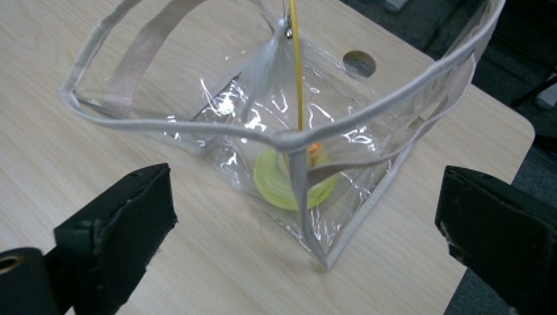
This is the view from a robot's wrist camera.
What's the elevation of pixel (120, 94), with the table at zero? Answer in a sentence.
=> It's 8.0 cm up.
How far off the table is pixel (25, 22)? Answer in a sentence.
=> It's 0.0 cm up.
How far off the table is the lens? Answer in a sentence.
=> The camera is at 32.9 cm.
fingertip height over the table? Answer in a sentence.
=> The tips are 22.2 cm up.
